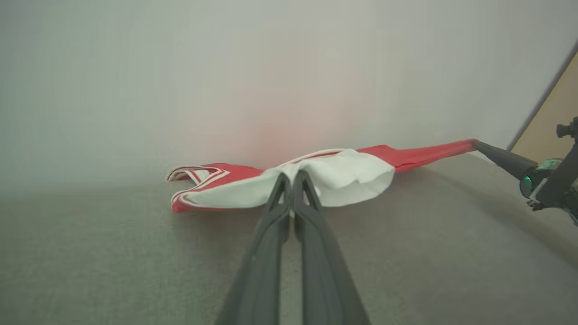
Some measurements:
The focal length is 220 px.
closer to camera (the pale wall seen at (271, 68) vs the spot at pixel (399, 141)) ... pale wall seen at (271, 68)
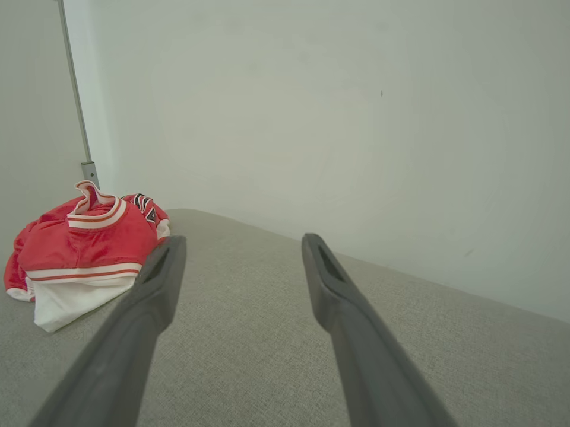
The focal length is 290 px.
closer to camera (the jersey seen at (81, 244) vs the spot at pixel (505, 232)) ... jersey seen at (81, 244)
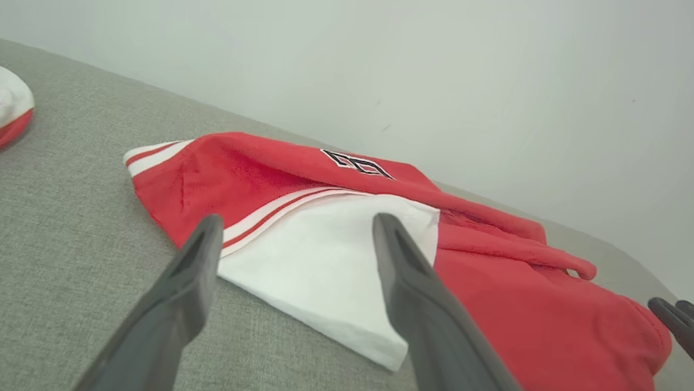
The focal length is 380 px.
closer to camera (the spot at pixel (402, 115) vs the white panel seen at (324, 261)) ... white panel seen at (324, 261)
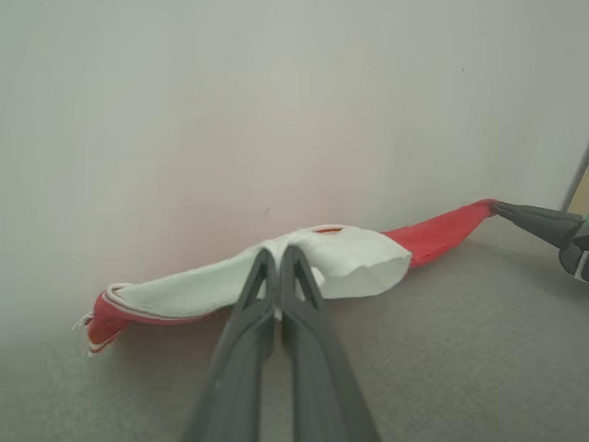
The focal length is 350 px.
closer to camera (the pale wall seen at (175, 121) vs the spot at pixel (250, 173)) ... pale wall seen at (175, 121)
